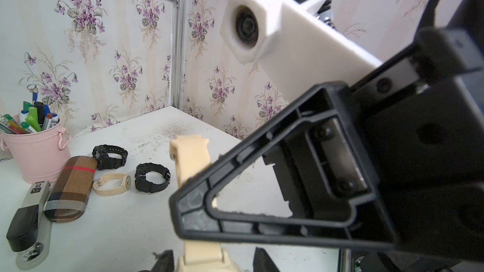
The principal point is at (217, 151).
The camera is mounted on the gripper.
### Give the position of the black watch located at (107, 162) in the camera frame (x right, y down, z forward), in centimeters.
[-25.4, 2.5, 44.4]

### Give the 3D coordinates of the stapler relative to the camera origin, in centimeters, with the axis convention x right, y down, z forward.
[-26.5, 10.7, 26.8]

